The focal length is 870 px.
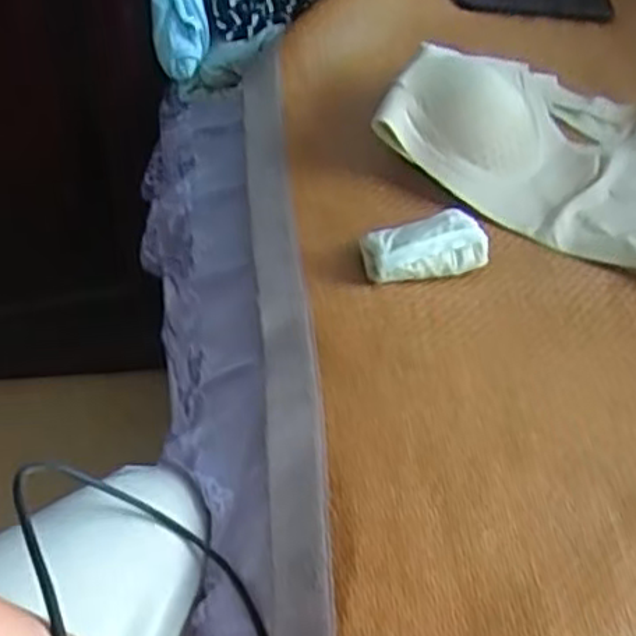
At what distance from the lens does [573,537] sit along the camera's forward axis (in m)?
0.56

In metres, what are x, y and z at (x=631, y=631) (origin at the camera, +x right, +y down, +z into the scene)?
(0.171, 0.173, 0.531)

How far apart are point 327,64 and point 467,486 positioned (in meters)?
0.46

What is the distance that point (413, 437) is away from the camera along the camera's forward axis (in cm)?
60.6

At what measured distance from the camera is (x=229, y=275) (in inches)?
29.30

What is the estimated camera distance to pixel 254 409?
0.64 m

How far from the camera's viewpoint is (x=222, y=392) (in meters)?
0.67

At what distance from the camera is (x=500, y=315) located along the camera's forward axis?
0.68 meters

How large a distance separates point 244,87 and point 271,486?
0.46 m

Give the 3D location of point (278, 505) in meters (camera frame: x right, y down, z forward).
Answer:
(-0.029, 0.123, 0.591)

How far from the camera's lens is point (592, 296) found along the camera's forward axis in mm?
704

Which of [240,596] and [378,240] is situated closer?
[240,596]

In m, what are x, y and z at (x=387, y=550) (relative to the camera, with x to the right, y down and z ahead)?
(0.040, 0.142, 0.562)

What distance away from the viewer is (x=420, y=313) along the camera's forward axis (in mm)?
680

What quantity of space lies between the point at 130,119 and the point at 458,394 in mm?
583

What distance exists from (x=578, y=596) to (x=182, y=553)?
9.42 inches

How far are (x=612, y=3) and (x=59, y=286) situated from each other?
2.528 ft

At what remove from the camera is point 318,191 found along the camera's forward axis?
769 millimetres

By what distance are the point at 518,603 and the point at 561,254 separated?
0.31 meters
